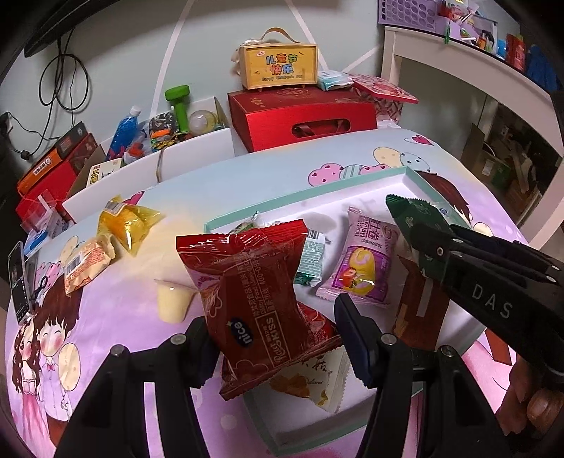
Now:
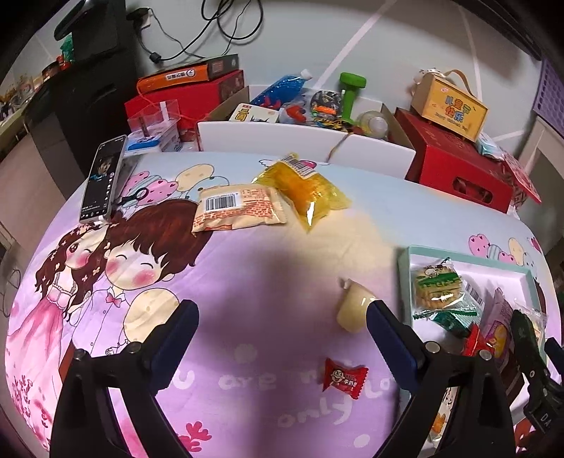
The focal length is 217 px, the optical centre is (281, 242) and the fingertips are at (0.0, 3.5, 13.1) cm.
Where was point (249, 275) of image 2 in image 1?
[106, 307]
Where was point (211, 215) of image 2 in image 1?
[71, 277]
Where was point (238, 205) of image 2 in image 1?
[82, 260]
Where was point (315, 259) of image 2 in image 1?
[144, 273]
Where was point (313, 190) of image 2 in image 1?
[124, 221]
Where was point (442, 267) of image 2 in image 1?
[243, 226]
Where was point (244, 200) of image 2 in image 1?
[85, 255]
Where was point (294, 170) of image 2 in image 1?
[109, 213]
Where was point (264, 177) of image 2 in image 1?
[100, 227]
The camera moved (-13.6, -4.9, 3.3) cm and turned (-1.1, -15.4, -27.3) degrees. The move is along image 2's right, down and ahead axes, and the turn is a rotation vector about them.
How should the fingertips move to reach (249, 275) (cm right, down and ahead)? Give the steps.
Match in image 1: (106, 307)
Lens distortion: too large to triangulate
Depth by eye ≈ 21.0 cm
Right of the camera = (x - centre x) * depth / focal length = (249 - 281) * 21.0 / 217 = -3.1 cm
Down from the camera = (y - centre y) * depth / focal length = (275 - 242) * 21.0 / 217 = 3.2 cm
From the fingertips = (right, down, depth) - fingertips = (-3.1, 3.2, 21.0) - (0.0, 3.5, 13.1) = (-3.1, -0.3, 7.9) cm
Between the fingers? no
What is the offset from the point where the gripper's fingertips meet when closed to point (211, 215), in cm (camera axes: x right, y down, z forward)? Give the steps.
Match in image 1: (71, 277)
Lens distortion: too large to triangulate
Depth by eye ≈ 21.3 cm
Right of the camera ≈ -7.1 cm
Down from the camera ≈ -2.7 cm
From the fingertips = (right, down, depth) - fingertips = (-7.1, -2.7, 21.3) - (0.0, 3.5, 13.1) = (-7.1, -6.2, 8.2) cm
Between the fingers? no
